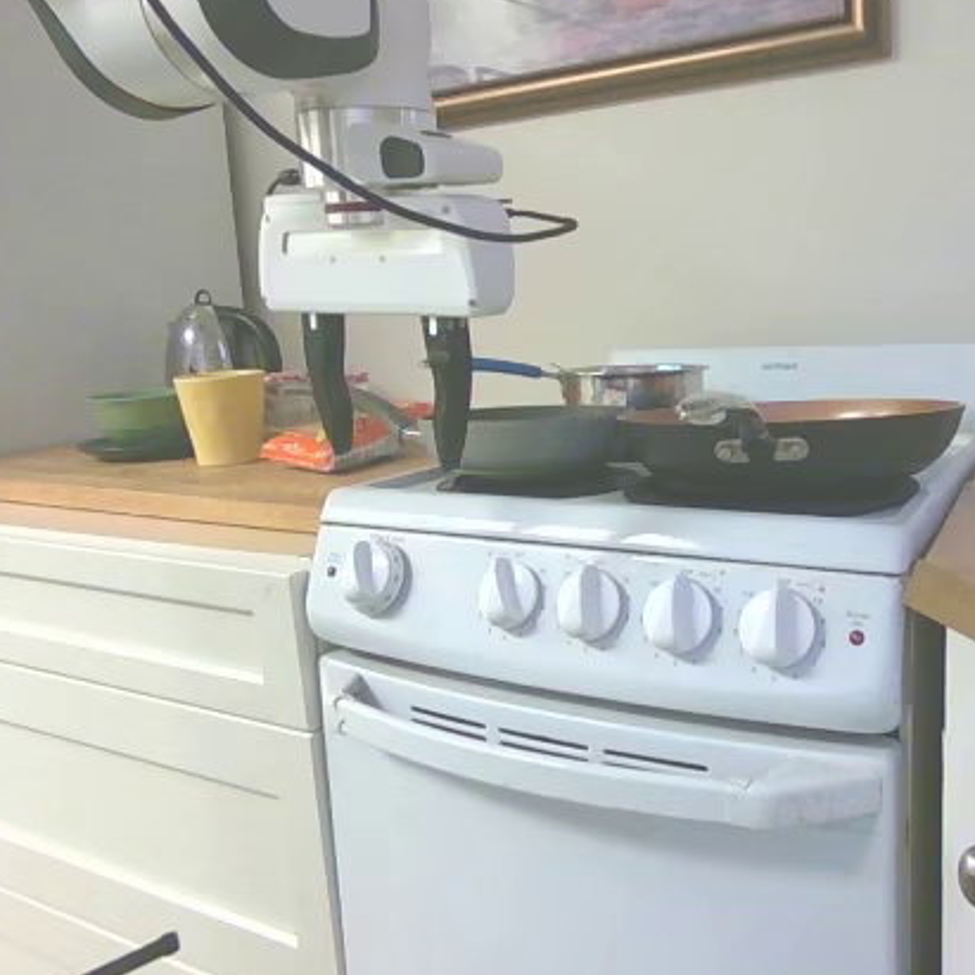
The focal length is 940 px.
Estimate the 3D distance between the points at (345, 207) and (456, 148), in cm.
8.3
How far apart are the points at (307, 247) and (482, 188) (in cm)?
13.4
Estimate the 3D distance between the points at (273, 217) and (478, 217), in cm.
17.1
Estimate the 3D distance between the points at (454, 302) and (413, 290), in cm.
3.3
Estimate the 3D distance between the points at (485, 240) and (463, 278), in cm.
2.6
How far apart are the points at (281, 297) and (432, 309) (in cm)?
13.7
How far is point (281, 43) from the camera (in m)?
0.482
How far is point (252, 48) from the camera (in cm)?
47.9
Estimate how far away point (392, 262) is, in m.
0.582
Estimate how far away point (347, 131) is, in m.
0.556
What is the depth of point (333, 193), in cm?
58.4
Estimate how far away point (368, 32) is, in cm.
52.3
